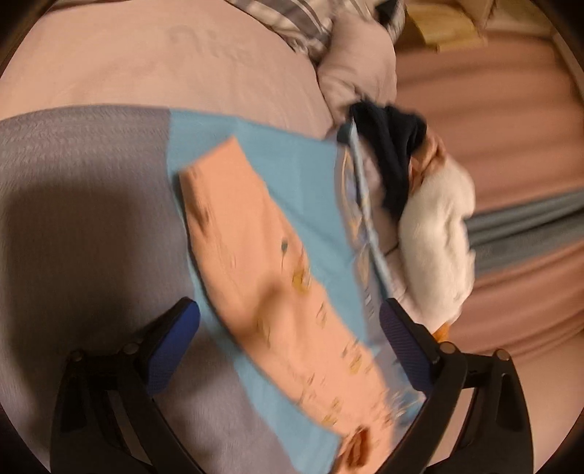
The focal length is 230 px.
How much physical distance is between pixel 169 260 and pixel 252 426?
4.87 inches

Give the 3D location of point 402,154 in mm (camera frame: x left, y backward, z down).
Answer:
(-228, -403, -173)

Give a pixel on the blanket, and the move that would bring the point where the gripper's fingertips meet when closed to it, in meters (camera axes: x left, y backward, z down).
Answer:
(292, 160), offset (0.000, -0.080, -0.110)

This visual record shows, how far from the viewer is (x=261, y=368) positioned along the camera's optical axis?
5.28 inches

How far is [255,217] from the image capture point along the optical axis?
0.155 meters

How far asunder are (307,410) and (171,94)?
282 mm

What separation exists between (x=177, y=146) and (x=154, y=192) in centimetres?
3.5

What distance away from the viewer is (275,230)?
0.567ft

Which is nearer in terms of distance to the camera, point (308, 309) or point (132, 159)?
point (132, 159)

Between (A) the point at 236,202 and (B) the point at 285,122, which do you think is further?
(B) the point at 285,122

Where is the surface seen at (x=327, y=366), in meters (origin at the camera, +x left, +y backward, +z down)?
(-0.036, -0.202, 0.133)

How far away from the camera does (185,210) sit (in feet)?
0.370

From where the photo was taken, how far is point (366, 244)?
0.402 meters

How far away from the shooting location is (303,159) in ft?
0.759

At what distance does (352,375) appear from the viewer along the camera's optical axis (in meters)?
0.244

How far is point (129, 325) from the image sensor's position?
73 mm

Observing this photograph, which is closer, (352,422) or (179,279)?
(179,279)

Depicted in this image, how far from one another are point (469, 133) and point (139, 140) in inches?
52.98
